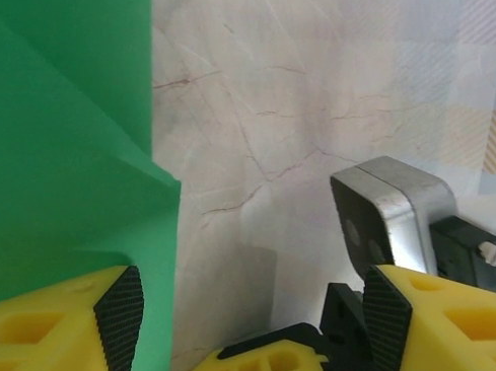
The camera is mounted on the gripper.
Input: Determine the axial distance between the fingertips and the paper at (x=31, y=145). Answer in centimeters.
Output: Something like 0.6 centimetres.
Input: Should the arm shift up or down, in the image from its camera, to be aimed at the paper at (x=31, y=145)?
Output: Camera frame says up.
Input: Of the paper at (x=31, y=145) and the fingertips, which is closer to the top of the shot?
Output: The paper at (x=31, y=145) is nearer the top of the shot than the fingertips.
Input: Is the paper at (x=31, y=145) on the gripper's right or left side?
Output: Left, no doubt.
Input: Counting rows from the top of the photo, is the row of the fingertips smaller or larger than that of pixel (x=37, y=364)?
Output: The row number is smaller for the fingertips.
